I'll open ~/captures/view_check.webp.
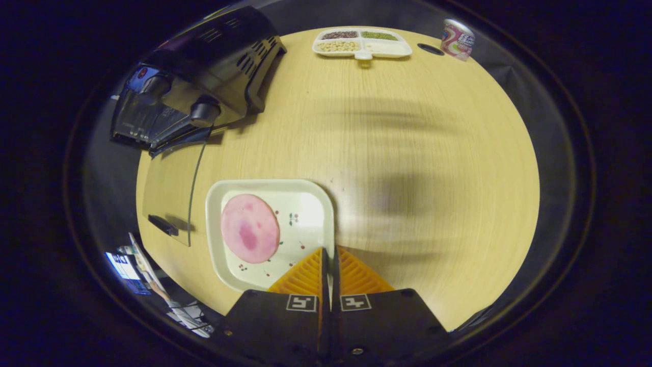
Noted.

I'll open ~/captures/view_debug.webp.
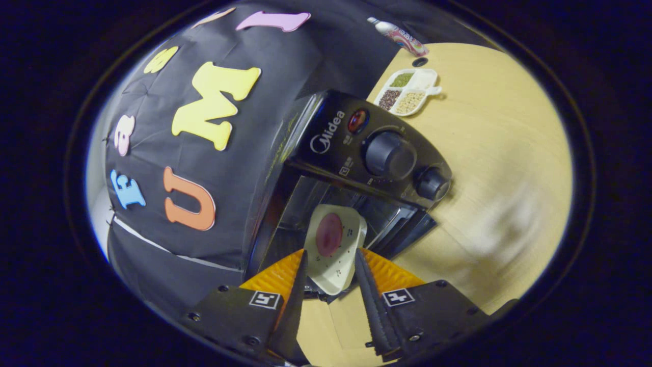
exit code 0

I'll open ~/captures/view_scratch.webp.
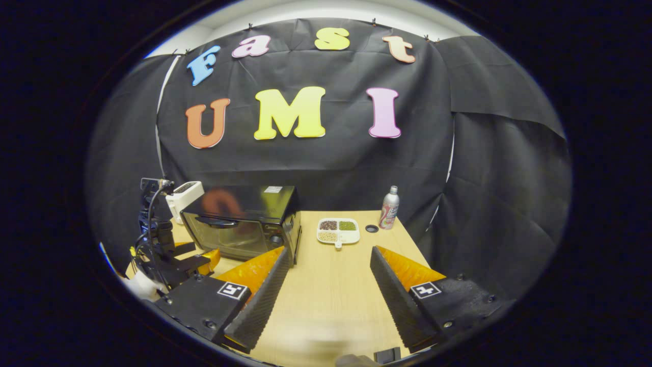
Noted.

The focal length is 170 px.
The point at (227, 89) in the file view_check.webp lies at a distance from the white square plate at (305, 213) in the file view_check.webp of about 16.5 cm.
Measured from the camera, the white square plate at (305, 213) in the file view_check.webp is 14.9 cm away.
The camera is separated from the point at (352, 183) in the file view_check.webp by 14.4 cm.
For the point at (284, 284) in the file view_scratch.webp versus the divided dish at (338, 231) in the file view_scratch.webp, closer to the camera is the point at (284, 284) in the file view_scratch.webp.
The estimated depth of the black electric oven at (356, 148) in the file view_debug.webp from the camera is 10.7 cm.
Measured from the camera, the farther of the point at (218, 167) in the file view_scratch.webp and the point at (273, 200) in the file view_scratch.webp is the point at (218, 167) in the file view_scratch.webp.
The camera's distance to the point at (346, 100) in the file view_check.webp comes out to 15.4 cm.
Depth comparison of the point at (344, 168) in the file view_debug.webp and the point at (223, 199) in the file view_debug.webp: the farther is the point at (223, 199) in the file view_debug.webp.
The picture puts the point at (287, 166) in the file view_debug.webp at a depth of 10.4 cm.
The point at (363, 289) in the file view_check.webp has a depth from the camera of 7.9 cm.
